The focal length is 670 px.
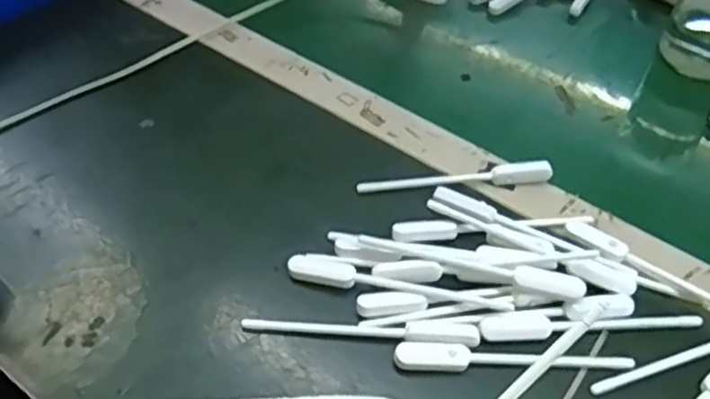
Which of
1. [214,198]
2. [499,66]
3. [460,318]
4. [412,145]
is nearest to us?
[460,318]

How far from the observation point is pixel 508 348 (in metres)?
0.407

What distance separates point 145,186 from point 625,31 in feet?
1.559

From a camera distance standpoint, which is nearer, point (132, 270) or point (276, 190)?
point (132, 270)

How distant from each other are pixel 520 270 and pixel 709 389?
0.414 ft

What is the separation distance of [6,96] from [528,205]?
1.389 feet

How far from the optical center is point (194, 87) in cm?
56.4

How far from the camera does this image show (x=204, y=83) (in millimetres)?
569

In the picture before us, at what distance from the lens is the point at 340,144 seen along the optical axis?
1.705 ft

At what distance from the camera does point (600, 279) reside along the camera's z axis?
433 mm

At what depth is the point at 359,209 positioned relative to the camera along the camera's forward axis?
47.8 centimetres

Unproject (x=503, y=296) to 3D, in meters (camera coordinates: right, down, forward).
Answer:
(0.095, 0.062, 0.430)

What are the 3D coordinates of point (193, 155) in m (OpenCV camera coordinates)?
(-0.122, -0.033, 0.508)

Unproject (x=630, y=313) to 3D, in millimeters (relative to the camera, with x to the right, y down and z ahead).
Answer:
(174, 72, 424)

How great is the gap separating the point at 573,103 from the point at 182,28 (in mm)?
354

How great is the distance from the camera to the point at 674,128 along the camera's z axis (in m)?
0.653

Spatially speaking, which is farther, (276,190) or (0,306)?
(276,190)

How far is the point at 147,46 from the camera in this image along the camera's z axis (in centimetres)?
59.5

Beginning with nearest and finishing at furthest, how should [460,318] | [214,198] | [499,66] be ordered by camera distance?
[460,318] < [214,198] < [499,66]

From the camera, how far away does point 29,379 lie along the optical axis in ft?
1.263

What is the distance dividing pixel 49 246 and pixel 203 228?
0.337ft

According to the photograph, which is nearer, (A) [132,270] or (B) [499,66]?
(A) [132,270]

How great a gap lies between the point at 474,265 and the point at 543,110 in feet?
0.632
